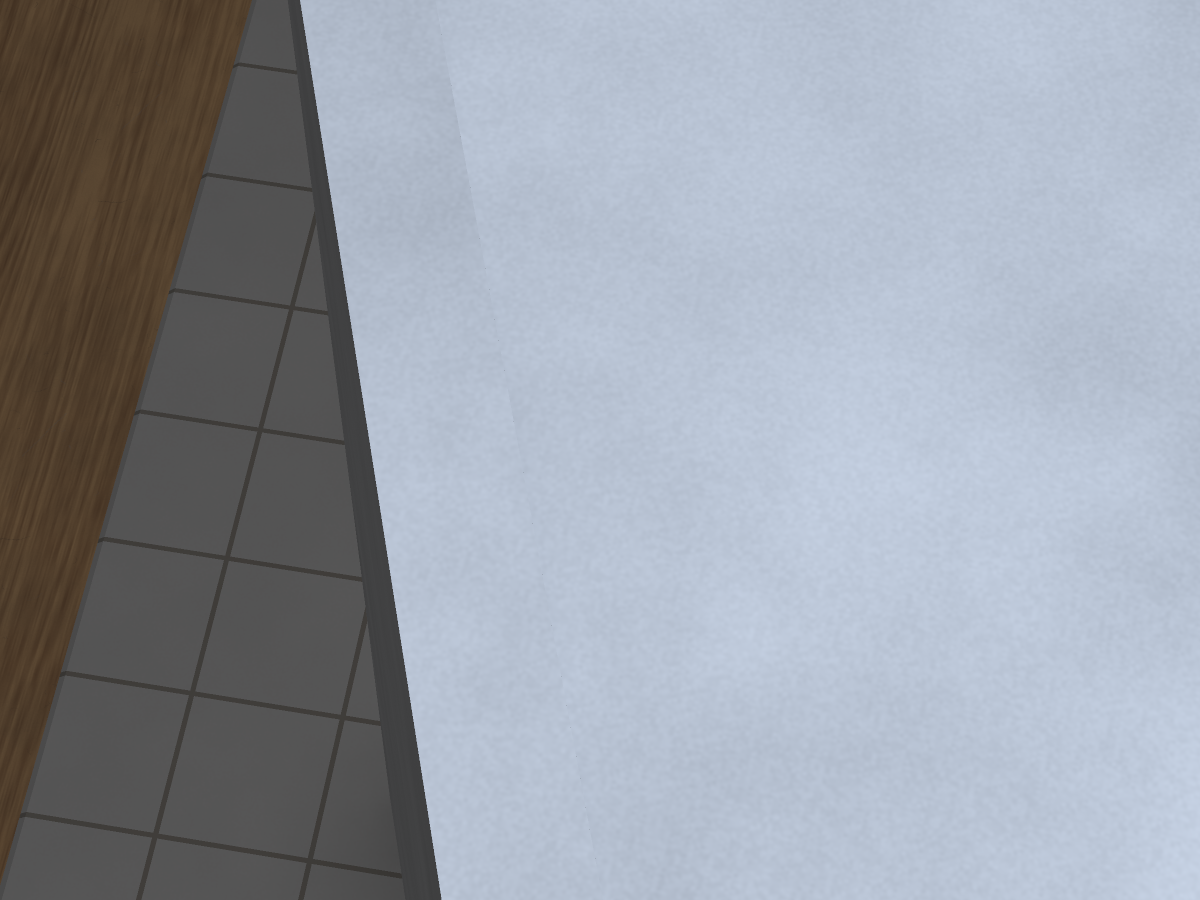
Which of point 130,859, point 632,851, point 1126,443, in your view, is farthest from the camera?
point 130,859

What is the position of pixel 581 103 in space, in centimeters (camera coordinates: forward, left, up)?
(34.4, 0.2, 4.2)

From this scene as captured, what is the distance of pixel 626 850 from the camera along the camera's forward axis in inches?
11.72

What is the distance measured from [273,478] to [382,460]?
0.500 metres

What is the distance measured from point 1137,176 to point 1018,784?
81mm

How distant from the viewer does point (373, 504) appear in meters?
0.355

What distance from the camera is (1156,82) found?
347mm

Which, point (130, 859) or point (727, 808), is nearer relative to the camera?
point (727, 808)

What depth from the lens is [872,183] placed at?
339 mm

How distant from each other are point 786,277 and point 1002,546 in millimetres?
42

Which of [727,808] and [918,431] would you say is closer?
[727,808]

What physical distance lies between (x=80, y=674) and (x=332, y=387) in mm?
113

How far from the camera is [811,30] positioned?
1.149 ft

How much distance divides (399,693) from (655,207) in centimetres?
7.5

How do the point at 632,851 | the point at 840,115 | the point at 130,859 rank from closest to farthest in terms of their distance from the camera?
the point at 632,851, the point at 840,115, the point at 130,859

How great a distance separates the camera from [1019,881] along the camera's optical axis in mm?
297

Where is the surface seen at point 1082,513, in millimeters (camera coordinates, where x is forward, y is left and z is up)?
(318, -54, -7)

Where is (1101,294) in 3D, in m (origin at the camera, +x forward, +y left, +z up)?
(0.332, -0.059, 0.018)

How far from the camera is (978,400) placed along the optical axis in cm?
32.5

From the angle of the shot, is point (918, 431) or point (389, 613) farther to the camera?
point (389, 613)

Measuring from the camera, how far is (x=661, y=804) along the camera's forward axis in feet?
0.985

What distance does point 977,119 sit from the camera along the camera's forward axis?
0.344 metres

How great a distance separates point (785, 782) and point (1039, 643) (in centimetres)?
3.3
